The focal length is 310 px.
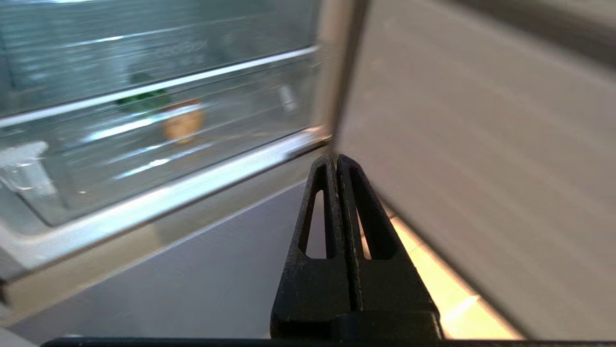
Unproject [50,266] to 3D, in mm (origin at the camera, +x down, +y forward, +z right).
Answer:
(131, 434, -365)

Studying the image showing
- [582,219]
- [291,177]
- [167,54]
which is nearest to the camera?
[582,219]

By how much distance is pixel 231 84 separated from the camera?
0.475 metres

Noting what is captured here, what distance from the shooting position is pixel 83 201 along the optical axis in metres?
0.431

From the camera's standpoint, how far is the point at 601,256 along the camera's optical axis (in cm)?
28.9

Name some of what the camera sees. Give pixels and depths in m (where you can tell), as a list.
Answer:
- bun (182, 126)
- bell pepper (141, 97): 0.404 m
- fridge drawer (121, 159)

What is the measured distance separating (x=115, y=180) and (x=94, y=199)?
1.53 inches

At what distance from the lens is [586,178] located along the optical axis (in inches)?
10.76

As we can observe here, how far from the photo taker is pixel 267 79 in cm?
50.8

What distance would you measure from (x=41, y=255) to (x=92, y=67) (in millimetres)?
279

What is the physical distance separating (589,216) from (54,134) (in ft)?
1.879

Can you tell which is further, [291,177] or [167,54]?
[291,177]

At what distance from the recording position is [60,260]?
44.1cm

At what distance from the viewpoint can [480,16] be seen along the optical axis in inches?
11.32

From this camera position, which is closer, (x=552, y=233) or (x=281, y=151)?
(x=552, y=233)

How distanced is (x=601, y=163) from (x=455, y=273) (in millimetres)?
231

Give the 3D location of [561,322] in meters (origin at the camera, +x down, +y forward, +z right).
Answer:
(0.165, 0.341, 0.283)

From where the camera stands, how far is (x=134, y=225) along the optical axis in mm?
496
